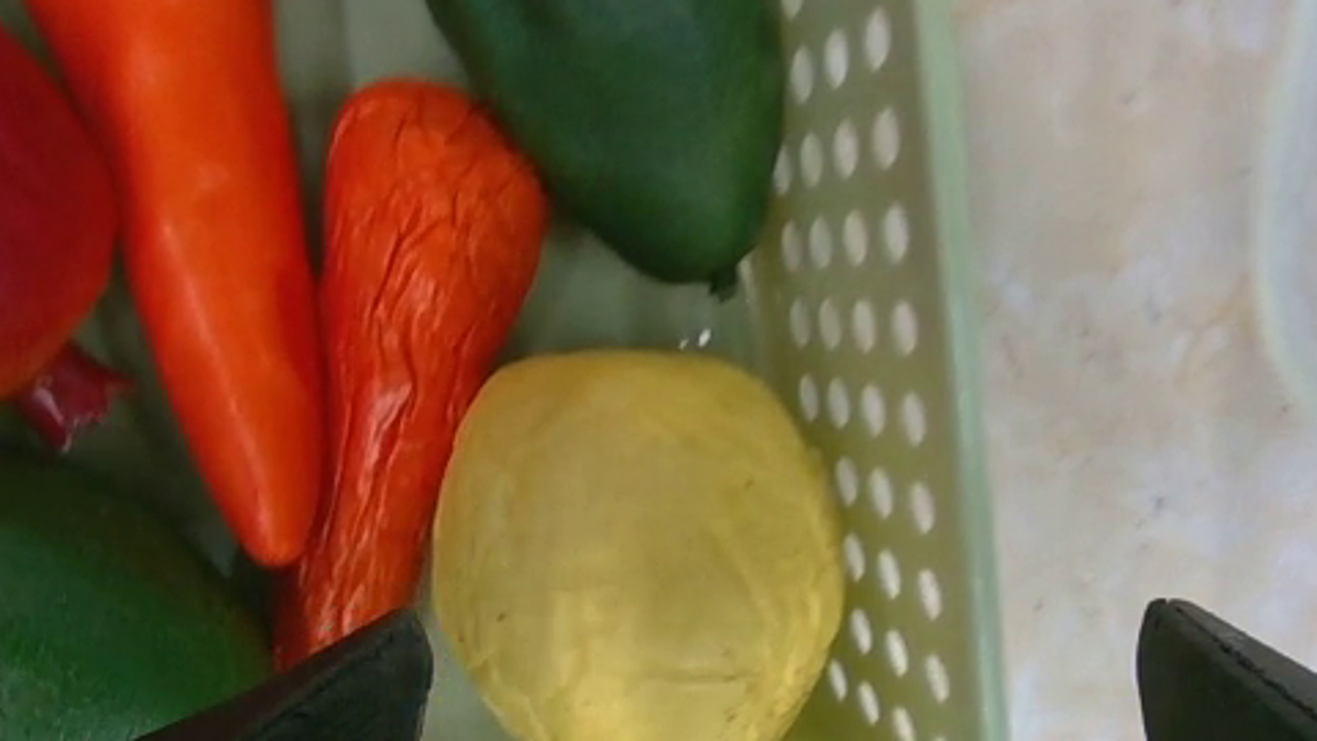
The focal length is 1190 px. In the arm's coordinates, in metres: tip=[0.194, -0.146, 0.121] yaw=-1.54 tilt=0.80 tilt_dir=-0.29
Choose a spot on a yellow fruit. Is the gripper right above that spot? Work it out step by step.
Yellow fruit: at (637, 572)
Where the gripper would land: (717, 576)
Offset right in the picture ~ -0.013 m
Offset up in the picture ~ 0.001 m
Picture right, in the arm's axes = (cos(yaw), sin(yaw)) = (cos(-1.54), sin(-1.54)) = (0.031, -1.000)
Picture up, in the arm's axes = (-sin(yaw), cos(yaw)) = (1.000, 0.031)
Move = offset right * picture right + offset up * picture up = -0.013 * (0.031, -1.000) + 0.001 * (1.000, 0.031) = (0.001, 0.013) m
Goal = tip + move = (0.194, -0.146) + (0.001, 0.013) = (0.195, -0.133) m
Distance to move = sqrt(0.001**2 + 0.013**2) = 0.013 m
Lined up (within 0.02 m)? 0.013 < 0.02, so yes
